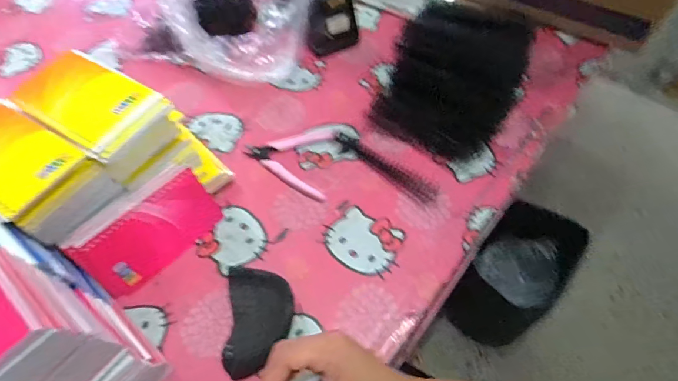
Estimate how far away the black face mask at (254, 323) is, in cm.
40.7
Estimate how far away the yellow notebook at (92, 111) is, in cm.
40.2
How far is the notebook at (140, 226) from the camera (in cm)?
43.3
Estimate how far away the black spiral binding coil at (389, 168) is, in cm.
51.1
